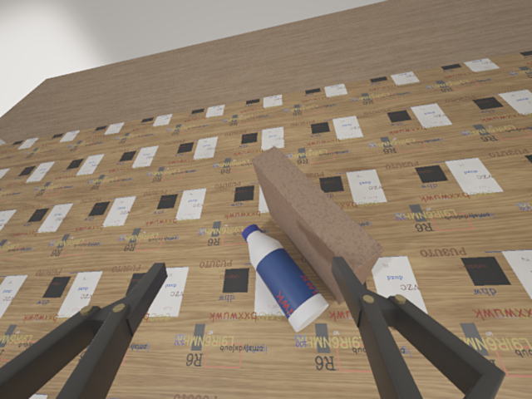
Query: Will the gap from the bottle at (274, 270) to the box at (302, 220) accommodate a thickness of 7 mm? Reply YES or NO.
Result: YES
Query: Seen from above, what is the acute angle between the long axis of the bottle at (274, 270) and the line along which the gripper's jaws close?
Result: 58°
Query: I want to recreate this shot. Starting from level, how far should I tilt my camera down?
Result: 53°
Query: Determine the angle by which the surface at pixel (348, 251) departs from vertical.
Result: 90°
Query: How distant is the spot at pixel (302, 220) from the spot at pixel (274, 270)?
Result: 96 mm
